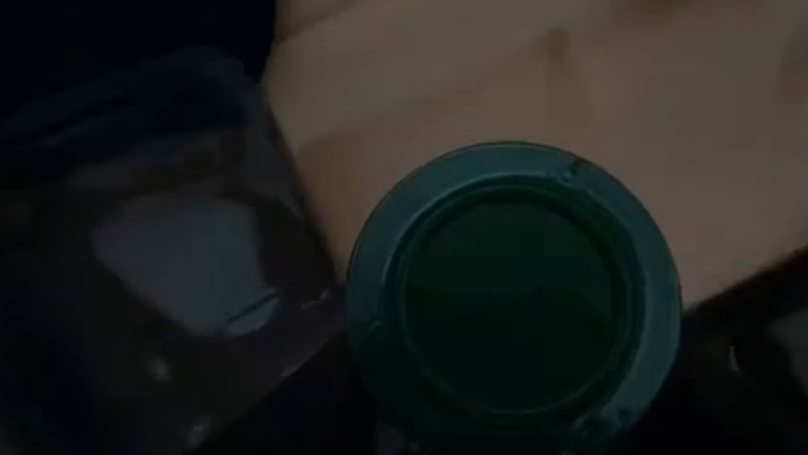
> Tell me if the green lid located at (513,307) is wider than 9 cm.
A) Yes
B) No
B
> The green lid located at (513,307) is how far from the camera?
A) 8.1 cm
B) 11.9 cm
A
